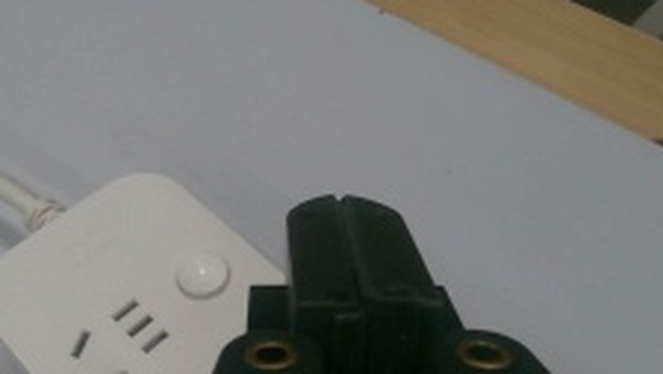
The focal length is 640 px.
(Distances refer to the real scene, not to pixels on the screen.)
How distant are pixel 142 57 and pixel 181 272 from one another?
0.137 m

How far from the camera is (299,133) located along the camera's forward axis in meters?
0.257

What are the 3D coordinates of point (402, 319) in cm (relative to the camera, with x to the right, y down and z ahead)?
(0.8, 1.6, 7.5)

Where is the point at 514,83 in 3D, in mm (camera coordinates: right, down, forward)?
(77, -44, 285)

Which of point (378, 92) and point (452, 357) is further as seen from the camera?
point (378, 92)

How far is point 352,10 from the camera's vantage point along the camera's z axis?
0.308 meters

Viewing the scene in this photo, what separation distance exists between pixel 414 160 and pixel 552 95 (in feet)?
0.243

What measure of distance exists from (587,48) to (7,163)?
0.905 feet

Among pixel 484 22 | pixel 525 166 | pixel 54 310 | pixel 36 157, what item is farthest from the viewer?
pixel 484 22

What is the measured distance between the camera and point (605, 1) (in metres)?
1.576

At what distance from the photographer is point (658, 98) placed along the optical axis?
0.315 meters

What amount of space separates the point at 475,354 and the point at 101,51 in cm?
24.9

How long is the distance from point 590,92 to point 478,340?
0.267m

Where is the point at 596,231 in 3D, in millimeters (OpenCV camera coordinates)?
(95, 16, 240)

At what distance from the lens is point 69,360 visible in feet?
0.512

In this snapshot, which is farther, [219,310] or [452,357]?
[219,310]

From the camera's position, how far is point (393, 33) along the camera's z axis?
0.300 meters

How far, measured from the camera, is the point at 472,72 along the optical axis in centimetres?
28.7

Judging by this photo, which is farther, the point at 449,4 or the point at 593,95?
the point at 449,4

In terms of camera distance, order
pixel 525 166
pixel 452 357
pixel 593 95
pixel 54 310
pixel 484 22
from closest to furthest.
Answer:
pixel 452 357, pixel 54 310, pixel 525 166, pixel 593 95, pixel 484 22

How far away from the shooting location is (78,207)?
186 millimetres

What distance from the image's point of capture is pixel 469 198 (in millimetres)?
244
